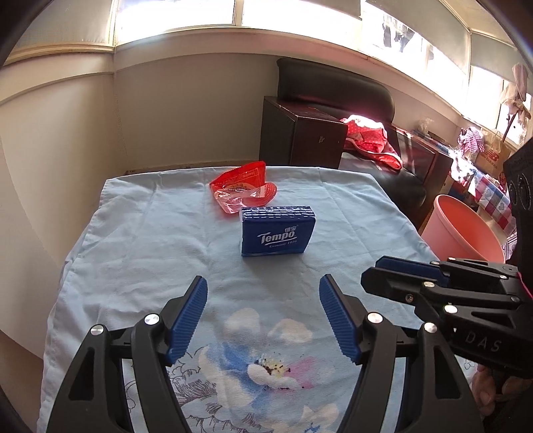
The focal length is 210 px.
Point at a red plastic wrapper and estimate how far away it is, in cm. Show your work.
Location: (237, 188)
Edges: (215, 199), (265, 181)
Apparent size = √((265 − 215)² + (199 − 181)²) = 53 px
Actual size ≈ 7.8 cm
Depth = focal length × actual size / apparent size = 210 × 7.8 / 53 = 30.9 cm
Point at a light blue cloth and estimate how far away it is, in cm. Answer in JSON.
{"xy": [265, 364], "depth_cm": 13.7}
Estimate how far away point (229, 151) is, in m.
1.305
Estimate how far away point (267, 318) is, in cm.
17.0
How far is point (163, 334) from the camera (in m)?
0.068
